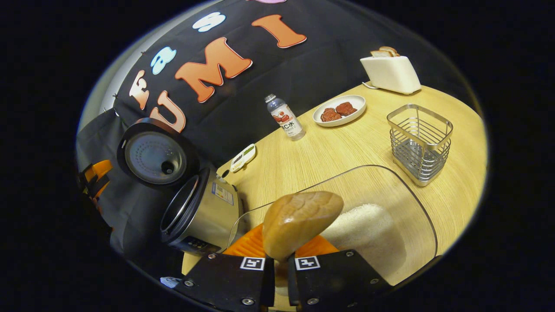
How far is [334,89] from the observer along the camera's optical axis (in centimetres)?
56.8

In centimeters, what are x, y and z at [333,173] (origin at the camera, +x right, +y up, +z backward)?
(11.5, -3.5, -27.2)

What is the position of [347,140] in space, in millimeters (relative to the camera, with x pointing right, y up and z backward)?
(176, 54, -323)

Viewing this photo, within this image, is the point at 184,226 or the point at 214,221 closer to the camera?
the point at 184,226

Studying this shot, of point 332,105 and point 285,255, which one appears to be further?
point 332,105

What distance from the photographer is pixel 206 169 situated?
0.298 metres

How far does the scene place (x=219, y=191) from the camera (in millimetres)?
267

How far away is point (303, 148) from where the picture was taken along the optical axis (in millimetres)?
425

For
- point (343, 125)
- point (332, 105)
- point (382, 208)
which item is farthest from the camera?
point (332, 105)

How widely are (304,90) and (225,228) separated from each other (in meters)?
0.673

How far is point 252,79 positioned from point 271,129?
31.5 cm

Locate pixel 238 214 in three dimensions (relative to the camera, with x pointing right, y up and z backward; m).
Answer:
(-0.086, -0.134, -0.267)

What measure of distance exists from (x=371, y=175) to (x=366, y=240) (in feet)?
0.424

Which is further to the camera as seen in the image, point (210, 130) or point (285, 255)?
point (210, 130)

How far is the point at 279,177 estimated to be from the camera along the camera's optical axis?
38.4 cm

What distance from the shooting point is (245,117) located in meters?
0.670

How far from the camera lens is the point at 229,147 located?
2.560 ft

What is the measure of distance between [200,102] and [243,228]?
2.275 ft

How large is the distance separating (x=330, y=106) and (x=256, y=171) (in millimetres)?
407

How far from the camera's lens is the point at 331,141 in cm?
36.2

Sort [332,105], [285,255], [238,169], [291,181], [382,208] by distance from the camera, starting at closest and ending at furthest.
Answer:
[285,255] → [382,208] → [291,181] → [332,105] → [238,169]

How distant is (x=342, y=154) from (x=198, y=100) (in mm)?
721

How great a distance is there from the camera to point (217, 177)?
30.4 cm
